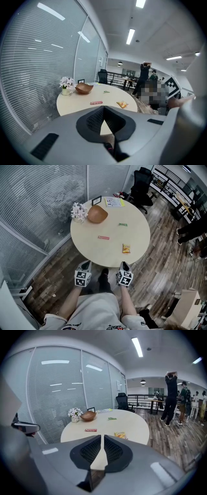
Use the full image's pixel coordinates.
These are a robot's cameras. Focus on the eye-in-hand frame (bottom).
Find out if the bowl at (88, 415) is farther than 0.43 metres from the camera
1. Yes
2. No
1.

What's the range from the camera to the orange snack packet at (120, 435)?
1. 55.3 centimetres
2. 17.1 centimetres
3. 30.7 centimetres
3.

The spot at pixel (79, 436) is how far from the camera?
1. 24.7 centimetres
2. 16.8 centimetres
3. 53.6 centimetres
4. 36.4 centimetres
4.

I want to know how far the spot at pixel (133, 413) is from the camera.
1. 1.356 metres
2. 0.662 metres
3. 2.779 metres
2.

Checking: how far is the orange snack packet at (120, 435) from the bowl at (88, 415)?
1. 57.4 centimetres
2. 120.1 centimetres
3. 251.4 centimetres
1.

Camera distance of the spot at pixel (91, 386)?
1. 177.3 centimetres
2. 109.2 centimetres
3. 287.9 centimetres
2.

